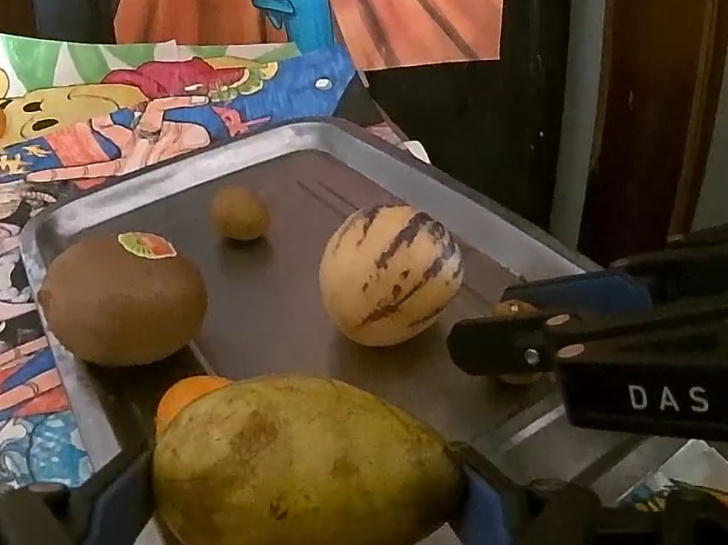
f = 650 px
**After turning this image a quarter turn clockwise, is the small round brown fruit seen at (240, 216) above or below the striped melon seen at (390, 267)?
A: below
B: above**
B

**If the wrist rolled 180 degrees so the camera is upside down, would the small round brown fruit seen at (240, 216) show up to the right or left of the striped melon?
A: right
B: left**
A

